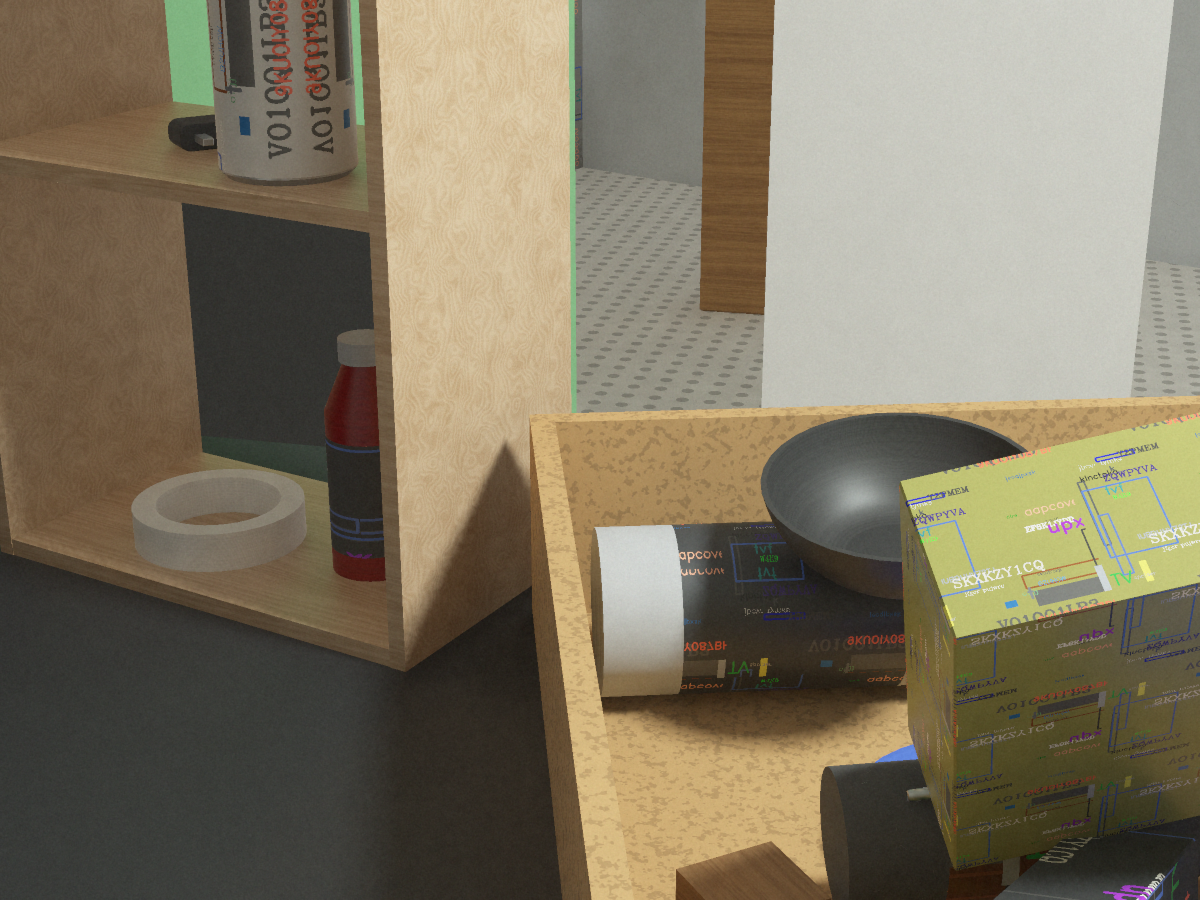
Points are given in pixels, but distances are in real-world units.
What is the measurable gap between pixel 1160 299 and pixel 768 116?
3.004ft

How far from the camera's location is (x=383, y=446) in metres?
0.955

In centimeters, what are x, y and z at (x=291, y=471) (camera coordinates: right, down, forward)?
(-21.2, 1.5, 126.9)

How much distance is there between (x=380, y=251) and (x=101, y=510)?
1.192 ft

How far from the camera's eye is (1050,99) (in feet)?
6.498

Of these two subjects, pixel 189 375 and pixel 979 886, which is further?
pixel 189 375

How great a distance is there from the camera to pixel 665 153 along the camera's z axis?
4.726 meters

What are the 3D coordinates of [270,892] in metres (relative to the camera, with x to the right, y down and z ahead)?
(-0.144, 0.194, 0.808)

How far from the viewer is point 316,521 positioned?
3.813 ft

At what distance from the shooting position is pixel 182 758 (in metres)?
0.914

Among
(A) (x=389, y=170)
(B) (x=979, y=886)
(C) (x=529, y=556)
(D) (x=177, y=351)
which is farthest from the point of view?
(D) (x=177, y=351)

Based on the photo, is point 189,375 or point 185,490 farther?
point 189,375

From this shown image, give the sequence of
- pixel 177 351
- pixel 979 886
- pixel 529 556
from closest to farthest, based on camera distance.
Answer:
1. pixel 979 886
2. pixel 529 556
3. pixel 177 351

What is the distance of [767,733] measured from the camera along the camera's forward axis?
931mm

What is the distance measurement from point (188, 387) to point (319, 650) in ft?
0.990

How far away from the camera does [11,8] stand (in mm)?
1061

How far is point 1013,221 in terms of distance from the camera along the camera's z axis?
203.6 cm

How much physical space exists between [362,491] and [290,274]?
1.224 meters

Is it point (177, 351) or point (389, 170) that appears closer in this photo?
point (389, 170)

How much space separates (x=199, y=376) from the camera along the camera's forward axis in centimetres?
231.5

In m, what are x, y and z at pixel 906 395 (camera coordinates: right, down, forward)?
(0.354, -0.063, 2.135)

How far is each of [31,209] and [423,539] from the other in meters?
0.330

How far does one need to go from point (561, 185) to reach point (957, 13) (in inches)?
41.73
